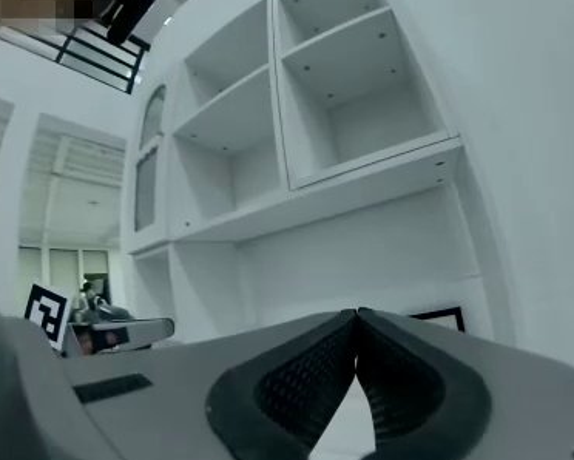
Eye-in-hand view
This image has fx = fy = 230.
Q: How far away from the viewer does pixel x=209, y=283 sit? No need to be exact. Tell me briefly.
A: About 71 cm from the camera.
Q: Camera distance of pixel x=148, y=125? No need to be exact. Tell me briefly.
A: About 81 cm.
Q: Is the separation between pixel x=418, y=247 and the camera under 93 cm?
A: yes
Q: Judge whether pixel x=429, y=206 lies more than 20 cm away from the camera.
A: yes
